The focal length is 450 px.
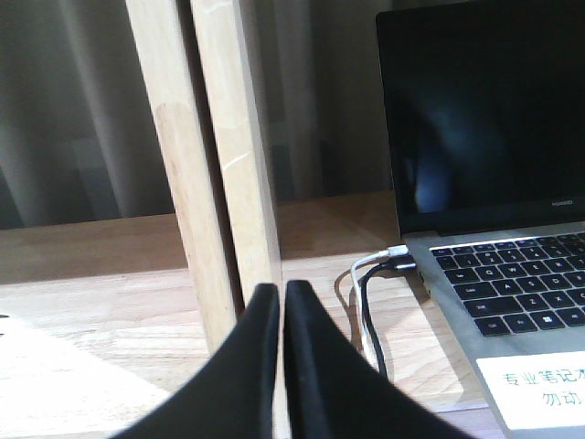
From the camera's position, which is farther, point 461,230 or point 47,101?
point 47,101

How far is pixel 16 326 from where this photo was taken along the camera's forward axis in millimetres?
391

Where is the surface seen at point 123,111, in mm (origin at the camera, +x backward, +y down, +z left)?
(-597, -116, 206)

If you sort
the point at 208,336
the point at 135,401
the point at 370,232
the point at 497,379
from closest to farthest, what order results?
the point at 208,336 → the point at 497,379 → the point at 135,401 → the point at 370,232

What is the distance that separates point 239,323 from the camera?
0.309 ft

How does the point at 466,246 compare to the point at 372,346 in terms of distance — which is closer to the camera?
the point at 372,346

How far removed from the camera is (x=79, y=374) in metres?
0.329

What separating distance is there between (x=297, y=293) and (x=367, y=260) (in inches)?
11.92

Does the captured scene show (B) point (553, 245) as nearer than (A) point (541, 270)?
No

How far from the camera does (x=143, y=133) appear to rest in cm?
60.7

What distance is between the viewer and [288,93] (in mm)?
578

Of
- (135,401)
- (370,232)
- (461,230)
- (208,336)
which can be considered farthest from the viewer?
(370,232)

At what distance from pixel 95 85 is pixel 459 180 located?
451 mm

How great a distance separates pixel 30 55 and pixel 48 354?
398 mm

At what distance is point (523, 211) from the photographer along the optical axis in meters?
0.426

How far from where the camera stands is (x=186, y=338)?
347 millimetres

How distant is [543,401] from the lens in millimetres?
255

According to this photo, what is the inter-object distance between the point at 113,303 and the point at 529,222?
1.262 feet

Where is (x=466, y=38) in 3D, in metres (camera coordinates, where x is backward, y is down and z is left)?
(-0.422, -0.148, -0.171)

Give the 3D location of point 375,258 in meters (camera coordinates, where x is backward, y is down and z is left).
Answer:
(-0.402, 0.052, -0.083)

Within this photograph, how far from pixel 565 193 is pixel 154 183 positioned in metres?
0.486

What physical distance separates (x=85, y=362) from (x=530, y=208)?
40.3 cm

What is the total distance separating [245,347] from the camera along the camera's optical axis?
3.32 inches
